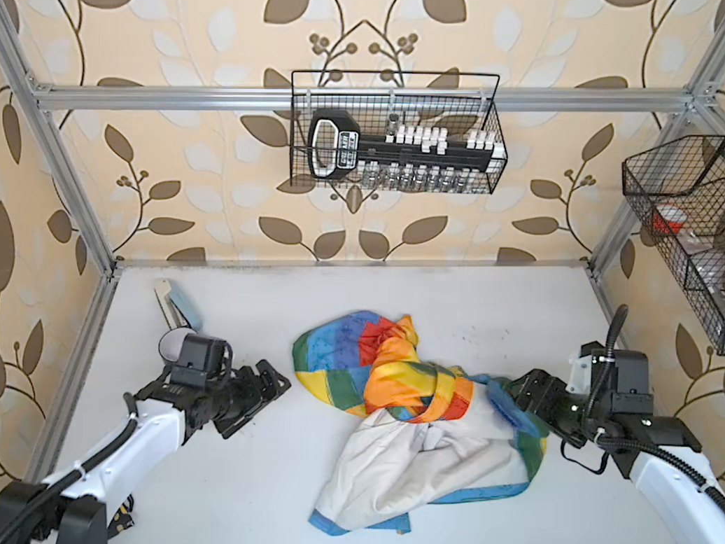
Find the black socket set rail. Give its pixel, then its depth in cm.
(403, 157), 85.0 cm
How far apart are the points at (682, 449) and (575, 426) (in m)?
0.157
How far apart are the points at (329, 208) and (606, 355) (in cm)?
67.1
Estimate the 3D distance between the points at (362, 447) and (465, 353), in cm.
33.4
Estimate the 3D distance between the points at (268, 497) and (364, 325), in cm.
55.6
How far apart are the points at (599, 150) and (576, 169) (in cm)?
5.3
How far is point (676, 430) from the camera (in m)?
0.575
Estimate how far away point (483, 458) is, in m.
0.895
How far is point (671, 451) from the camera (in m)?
0.549
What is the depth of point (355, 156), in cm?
86.5
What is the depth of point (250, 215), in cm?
116.5
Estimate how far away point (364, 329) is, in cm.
107.2
